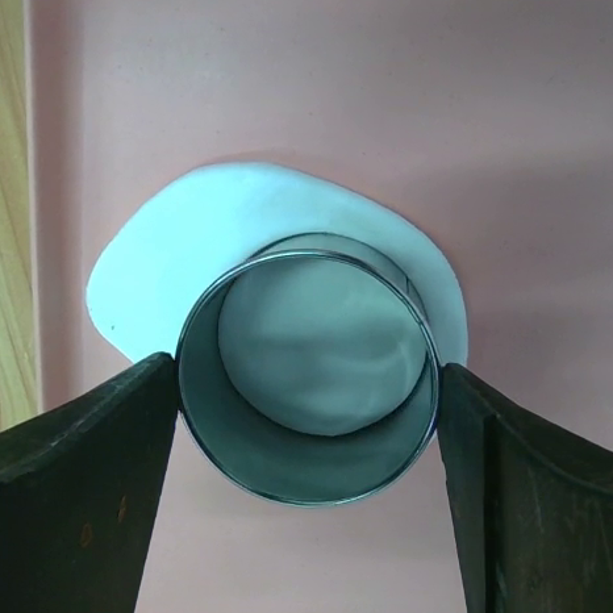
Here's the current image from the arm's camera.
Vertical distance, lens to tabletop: 0.164 metres
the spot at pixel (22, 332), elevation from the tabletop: 0.000 metres
